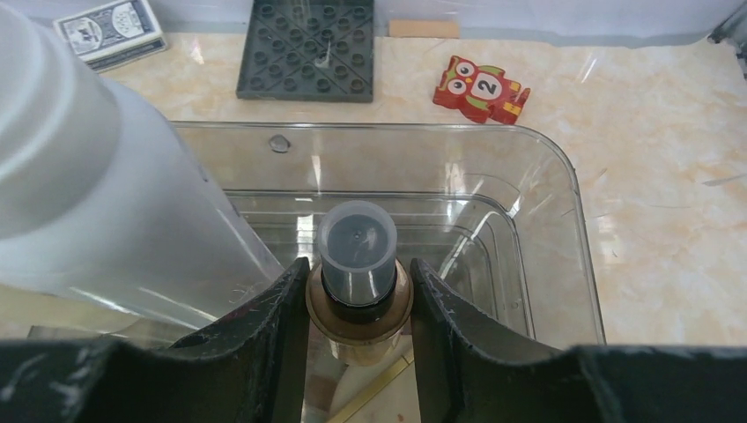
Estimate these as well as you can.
1. How far off are the gripper fingertips from the white bottle? Round it.
9 cm.
